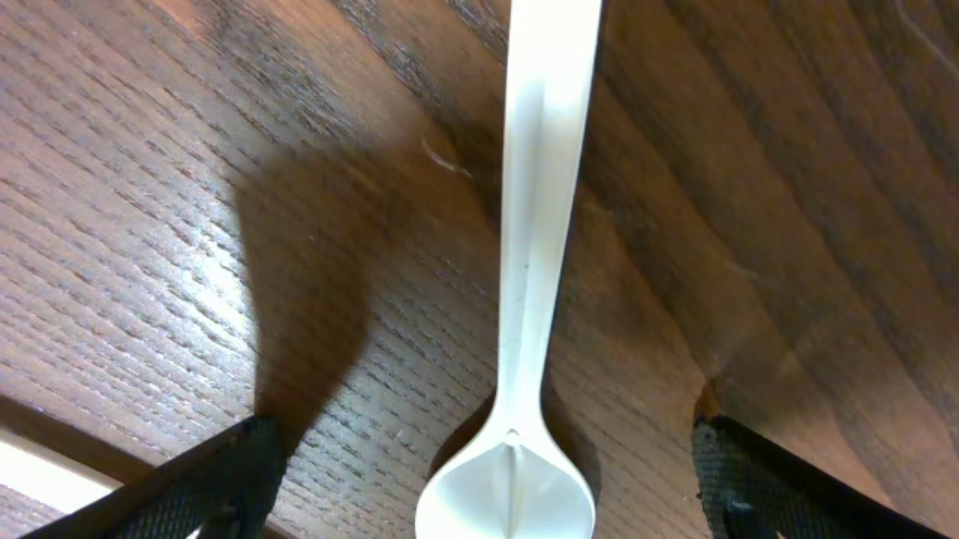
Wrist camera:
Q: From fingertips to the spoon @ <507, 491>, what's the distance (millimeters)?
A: The fingertips are 13 millimeters from the spoon @ <507, 491>.
